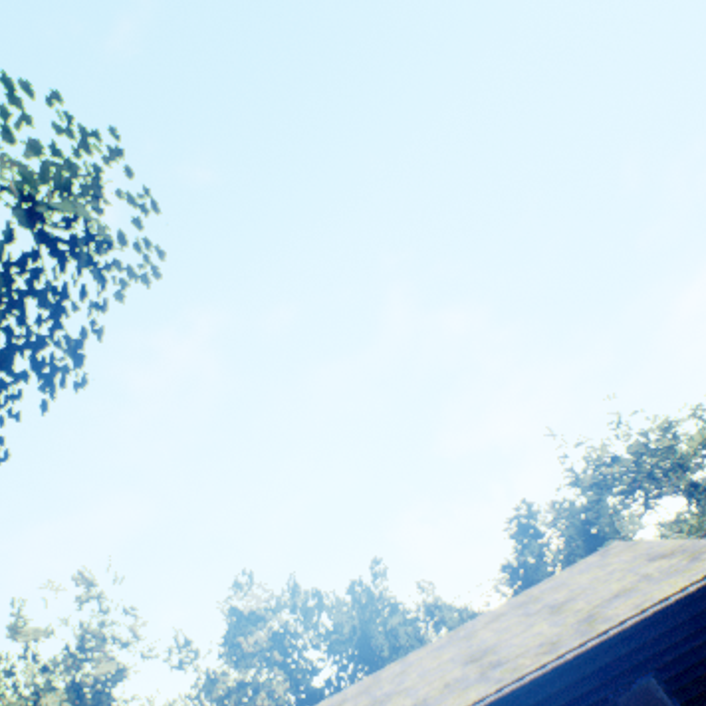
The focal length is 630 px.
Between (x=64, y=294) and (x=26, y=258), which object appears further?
(x=64, y=294)

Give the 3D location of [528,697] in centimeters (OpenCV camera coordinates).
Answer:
(333, 655, 1123)

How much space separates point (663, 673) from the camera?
36.5ft

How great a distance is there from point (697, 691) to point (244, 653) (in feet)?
150

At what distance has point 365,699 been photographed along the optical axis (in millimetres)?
14129

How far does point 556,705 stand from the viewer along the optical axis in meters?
11.1

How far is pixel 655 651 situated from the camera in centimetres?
1135

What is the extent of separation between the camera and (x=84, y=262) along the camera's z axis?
1111cm

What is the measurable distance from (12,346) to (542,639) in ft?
37.0

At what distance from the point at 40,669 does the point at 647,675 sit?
2616 cm

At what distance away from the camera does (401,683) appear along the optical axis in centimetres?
1391

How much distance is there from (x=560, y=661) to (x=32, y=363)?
34.8 ft

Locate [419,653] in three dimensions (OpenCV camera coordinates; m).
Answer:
(1.79, 8.15, 16.09)

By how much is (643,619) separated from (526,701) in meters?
2.76

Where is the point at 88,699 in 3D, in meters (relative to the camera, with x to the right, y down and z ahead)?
(-13.46, 17.56, 29.37)

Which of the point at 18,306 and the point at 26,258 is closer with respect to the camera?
the point at 26,258

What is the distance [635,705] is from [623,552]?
7.37 metres

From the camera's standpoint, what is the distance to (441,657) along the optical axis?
1445 centimetres

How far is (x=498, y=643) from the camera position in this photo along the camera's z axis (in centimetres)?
1309

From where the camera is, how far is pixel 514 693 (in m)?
11.3
